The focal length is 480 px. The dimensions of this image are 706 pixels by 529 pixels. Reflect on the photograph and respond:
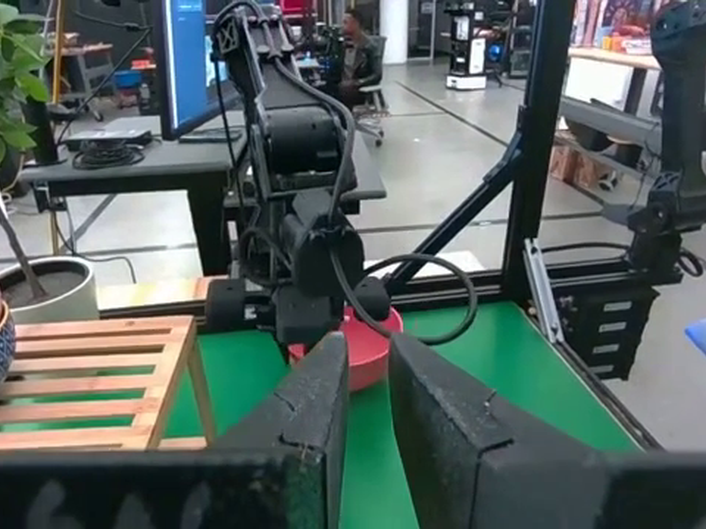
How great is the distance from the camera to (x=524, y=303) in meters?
0.741

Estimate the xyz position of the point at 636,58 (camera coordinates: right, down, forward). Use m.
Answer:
(1.447, -1.059, 2.517)

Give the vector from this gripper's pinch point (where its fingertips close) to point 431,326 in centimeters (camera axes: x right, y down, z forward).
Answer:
(11.0, 7.1, 59.2)

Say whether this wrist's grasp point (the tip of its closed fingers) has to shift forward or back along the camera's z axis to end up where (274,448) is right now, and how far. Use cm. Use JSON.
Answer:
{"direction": "back", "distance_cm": 5.2}

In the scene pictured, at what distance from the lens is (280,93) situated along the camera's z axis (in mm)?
433

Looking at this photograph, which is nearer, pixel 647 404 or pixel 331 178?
pixel 331 178

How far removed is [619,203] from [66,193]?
3.244 m

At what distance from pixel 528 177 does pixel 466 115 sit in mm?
4855

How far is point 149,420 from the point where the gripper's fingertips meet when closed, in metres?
0.268

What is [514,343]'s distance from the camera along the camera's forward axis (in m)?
0.663

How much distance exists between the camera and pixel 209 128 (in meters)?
1.237

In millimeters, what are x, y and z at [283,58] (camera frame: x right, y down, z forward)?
(-71, -209, 479)

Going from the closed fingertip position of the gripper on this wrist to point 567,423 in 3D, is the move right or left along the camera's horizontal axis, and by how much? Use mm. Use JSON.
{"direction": "right", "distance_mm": 230}

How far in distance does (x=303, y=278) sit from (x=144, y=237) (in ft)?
9.575

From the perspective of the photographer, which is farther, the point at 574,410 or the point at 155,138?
the point at 155,138

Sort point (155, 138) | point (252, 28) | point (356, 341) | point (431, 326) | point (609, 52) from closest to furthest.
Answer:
1. point (252, 28)
2. point (356, 341)
3. point (431, 326)
4. point (155, 138)
5. point (609, 52)

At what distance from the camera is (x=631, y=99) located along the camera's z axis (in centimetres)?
272.0

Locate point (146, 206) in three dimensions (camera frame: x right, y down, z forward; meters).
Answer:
(-1.540, -0.432, 3.455)

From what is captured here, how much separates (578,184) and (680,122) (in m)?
3.152

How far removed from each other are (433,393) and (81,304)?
1.920ft

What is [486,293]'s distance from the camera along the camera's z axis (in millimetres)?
755

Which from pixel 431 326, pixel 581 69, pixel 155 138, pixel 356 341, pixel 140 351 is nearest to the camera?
pixel 140 351

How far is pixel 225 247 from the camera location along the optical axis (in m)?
1.064

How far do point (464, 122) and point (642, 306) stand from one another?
464.7 centimetres

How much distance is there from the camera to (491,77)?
18.039ft

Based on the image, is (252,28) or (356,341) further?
(356,341)

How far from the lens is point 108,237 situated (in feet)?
9.765
